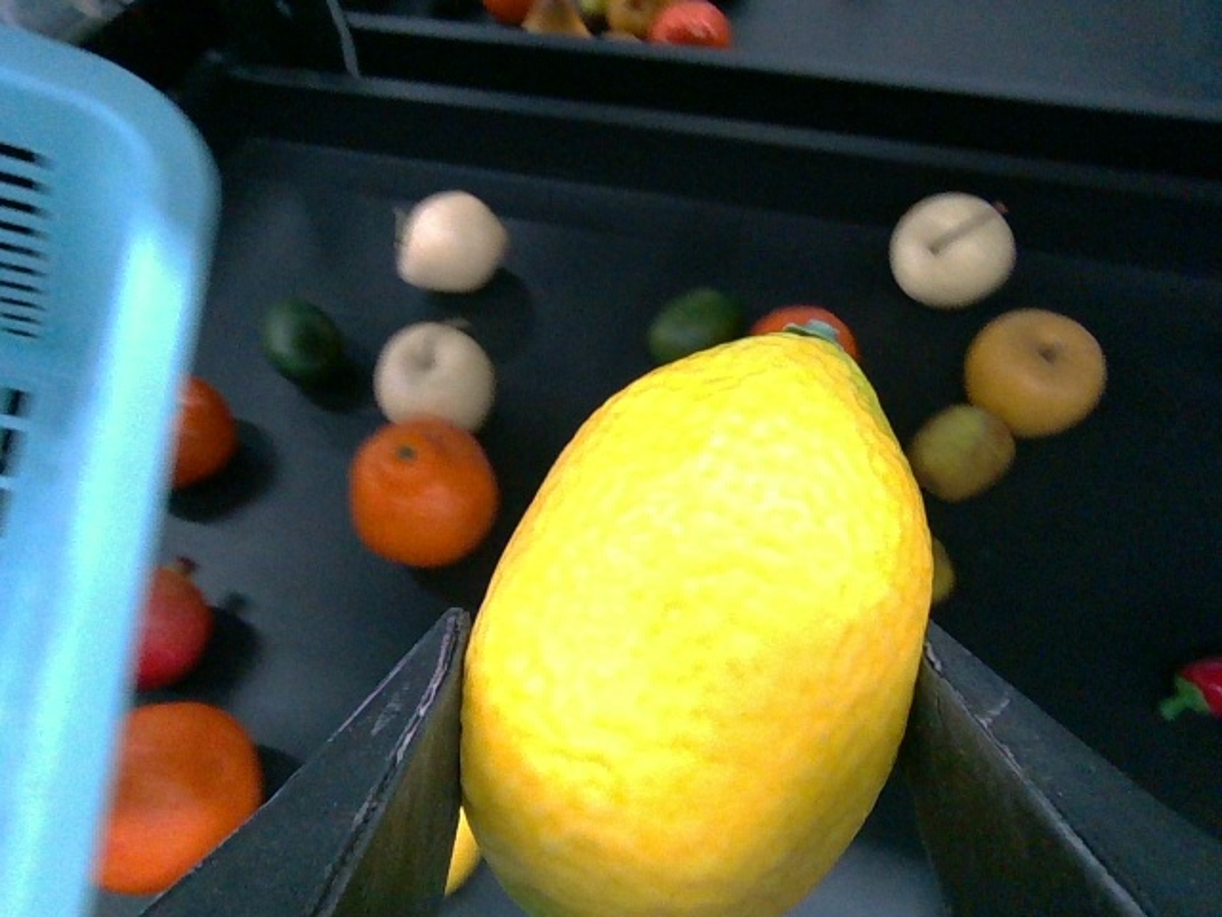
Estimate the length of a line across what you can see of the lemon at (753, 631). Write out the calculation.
Actual size ~ 5.1 cm
Opposite edges: (479, 610), (923, 644)
Size in the image = sqrt((923 - 479)**2 + (644 - 610)**2) = 445 px
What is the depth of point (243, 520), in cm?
55.3
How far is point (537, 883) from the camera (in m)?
0.080
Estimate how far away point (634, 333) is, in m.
0.620
